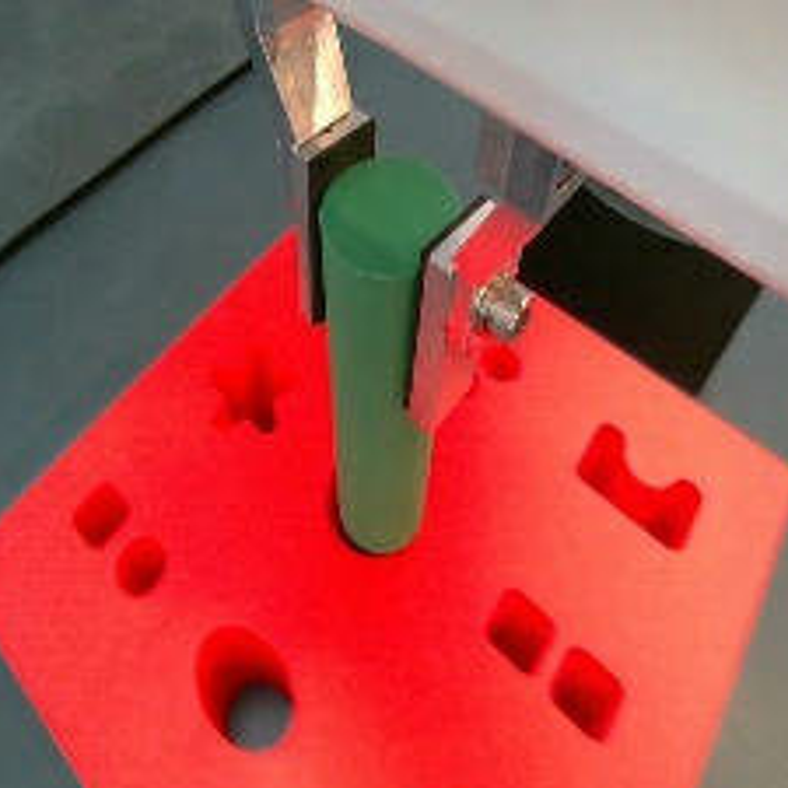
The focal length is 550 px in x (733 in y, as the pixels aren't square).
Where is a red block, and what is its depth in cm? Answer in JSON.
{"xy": [530, 695], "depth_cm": 17.5}
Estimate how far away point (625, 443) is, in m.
0.21
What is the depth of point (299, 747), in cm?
17.0
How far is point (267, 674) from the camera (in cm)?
21.3
